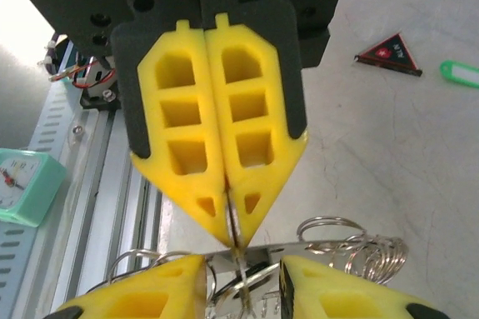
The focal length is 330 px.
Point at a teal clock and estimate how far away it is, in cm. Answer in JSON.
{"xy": [17, 186], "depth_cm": 28.0}
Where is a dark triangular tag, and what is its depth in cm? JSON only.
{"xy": [390, 54], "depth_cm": 35.1}
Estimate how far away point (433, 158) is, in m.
0.29
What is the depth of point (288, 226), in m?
0.27
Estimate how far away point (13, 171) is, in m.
0.29
